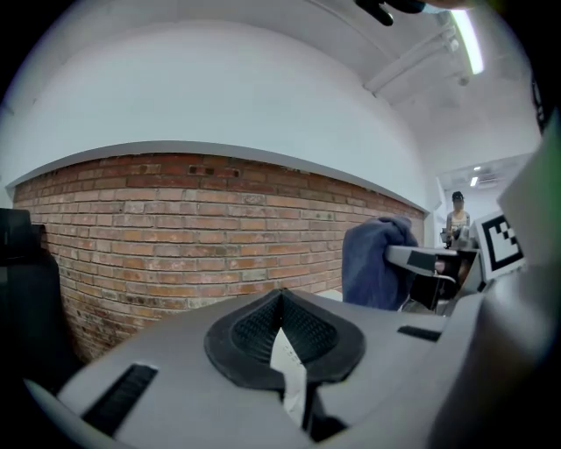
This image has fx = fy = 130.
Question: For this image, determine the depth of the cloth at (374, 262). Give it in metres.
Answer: 0.162

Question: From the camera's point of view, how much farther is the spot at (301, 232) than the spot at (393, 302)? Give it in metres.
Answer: 0.538

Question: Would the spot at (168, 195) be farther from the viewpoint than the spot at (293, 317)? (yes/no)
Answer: yes

